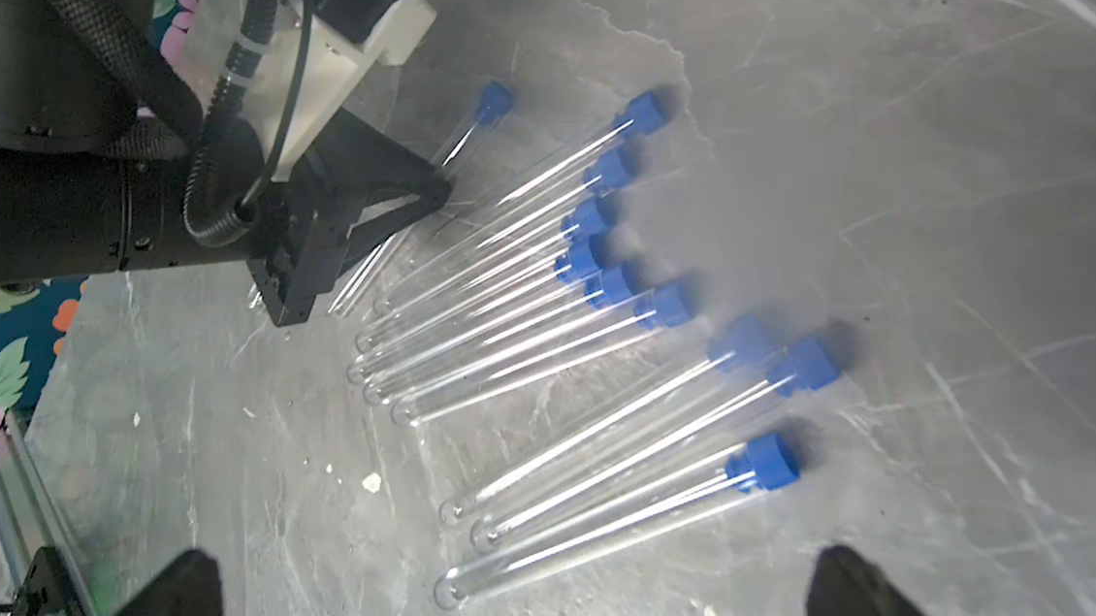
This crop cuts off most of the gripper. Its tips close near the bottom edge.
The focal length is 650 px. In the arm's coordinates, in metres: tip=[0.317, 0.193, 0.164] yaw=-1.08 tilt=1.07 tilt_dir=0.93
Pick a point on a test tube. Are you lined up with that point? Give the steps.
Test tube: at (754, 472)
Spot straight below the gripper: (802, 571)
Error right in the picture: about -0.006 m
Error up in the picture: about 0.026 m
Picture right, in the arm's axes = (cos(yaw), sin(yaw)) = (cos(-1.08), sin(-1.08)) = (0.471, -0.882)
Picture up, in the arm's axes = (-sin(yaw), cos(yaw)) = (0.882, 0.471)
Move = error right * picture right + error up * picture up = -0.006 * (0.471, -0.882) + 0.026 * (0.882, 0.471) = (0.020, 0.018) m
Target = tip + move = (0.317, 0.193) + (0.020, 0.018) = (0.337, 0.211) m
Length of the move = sqrt(0.020^2 + 0.018^2) = 0.027 m
Lined up (within 0.02 m)? 0.027 >= 0.02, so no
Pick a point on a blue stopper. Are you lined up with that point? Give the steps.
Blue stopper: at (806, 367)
Spot straight below the gripper: (802, 571)
Error right in the picture: about 0.013 m
Error up in the picture: about 0.056 m
Picture right, in the arm's axes = (cos(yaw), sin(yaw)) = (cos(-1.08), sin(-1.08)) = (0.471, -0.882)
Picture up, in the arm's axes = (-sin(yaw), cos(yaw)) = (0.882, 0.471)
Move = error right * picture right + error up * picture up = 0.013 * (0.471, -0.882) + 0.056 * (0.882, 0.471) = (0.056, 0.015) m
Target = tip + move = (0.317, 0.193) + (0.056, 0.015) = (0.373, 0.208) m
Length of the move = sqrt(0.056^2 + 0.015^2) = 0.058 m
Lined up (within 0.02 m)? 0.058 >= 0.02, so no
